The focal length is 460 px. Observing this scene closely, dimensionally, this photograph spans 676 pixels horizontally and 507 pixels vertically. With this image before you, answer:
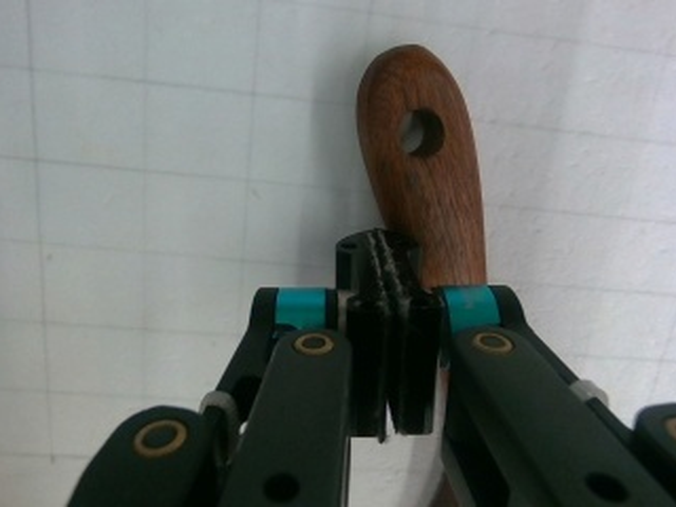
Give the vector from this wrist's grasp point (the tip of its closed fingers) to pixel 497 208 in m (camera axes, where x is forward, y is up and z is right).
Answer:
(0.003, 0.018, 0.034)

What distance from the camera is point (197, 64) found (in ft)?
0.327

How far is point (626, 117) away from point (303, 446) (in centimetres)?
11.1

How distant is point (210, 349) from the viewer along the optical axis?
0.387 ft

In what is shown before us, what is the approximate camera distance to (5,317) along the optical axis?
0.363 ft

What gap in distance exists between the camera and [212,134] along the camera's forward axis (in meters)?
0.104

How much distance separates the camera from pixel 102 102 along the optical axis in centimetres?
10.0

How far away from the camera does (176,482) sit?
4.6 cm

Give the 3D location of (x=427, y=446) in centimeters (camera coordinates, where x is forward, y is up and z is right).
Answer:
(13.2, -5.5, 2.6)

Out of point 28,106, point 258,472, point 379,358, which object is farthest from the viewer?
point 28,106

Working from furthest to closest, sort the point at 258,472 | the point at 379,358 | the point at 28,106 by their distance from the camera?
the point at 28,106 → the point at 379,358 → the point at 258,472

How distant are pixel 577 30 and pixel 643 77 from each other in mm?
20

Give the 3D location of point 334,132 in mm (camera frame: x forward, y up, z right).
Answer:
(107, 28, -1)

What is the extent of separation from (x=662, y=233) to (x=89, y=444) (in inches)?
6.41

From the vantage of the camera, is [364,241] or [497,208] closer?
[364,241]

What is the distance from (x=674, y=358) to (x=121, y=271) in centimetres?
15.3

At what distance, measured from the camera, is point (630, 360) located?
0.132m

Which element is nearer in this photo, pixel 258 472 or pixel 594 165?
pixel 258 472

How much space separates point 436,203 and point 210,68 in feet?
0.189

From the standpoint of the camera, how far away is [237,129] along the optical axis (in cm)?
10.4

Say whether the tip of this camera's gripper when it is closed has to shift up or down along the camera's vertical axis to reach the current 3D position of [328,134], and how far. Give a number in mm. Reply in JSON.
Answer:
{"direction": "up", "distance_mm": 34}

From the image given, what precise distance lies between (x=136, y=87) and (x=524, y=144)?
91 millimetres

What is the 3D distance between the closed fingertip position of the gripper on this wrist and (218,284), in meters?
0.036

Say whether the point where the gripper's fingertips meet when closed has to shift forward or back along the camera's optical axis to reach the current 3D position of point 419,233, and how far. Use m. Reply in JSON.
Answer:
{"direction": "back", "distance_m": 0.022}

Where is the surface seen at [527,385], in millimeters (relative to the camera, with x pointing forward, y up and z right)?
(59, -17, 24)

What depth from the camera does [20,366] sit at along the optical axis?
114mm

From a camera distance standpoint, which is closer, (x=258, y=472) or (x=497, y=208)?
(x=258, y=472)
